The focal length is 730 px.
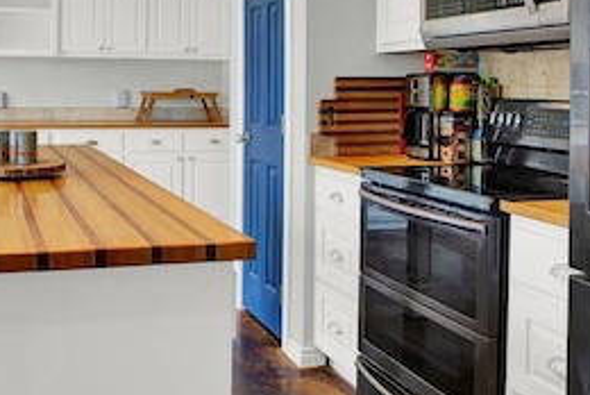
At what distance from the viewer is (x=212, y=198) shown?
5.32 meters

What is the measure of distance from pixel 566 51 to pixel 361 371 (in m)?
1.31

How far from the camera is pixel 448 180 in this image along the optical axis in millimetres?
2449

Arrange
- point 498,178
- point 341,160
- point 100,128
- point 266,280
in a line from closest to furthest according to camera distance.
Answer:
1. point 498,178
2. point 341,160
3. point 266,280
4. point 100,128

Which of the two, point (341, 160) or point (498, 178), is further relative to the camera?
point (341, 160)

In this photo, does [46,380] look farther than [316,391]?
No

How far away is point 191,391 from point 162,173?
379 centimetres

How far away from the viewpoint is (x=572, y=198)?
1738 millimetres

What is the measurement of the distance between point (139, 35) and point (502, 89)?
3206 millimetres

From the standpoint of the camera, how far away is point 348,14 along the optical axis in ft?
10.2

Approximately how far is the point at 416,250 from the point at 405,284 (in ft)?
0.45

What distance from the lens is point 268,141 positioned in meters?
3.49

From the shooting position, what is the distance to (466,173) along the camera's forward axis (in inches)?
105

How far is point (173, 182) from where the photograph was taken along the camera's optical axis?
5185 mm

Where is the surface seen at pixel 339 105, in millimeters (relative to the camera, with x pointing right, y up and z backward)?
(178, 395, -3152)

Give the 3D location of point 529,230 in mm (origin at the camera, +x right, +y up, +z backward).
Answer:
(587, -71, -2046)

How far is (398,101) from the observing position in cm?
331

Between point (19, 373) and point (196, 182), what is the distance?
3934 millimetres

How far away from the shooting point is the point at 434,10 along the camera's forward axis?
107 inches

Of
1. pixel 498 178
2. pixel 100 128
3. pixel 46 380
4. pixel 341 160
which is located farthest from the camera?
pixel 100 128

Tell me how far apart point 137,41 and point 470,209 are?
3.77 metres

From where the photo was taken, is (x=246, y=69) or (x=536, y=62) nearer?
(x=536, y=62)

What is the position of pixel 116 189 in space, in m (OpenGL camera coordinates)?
(-0.49, 0.02, -1.98)
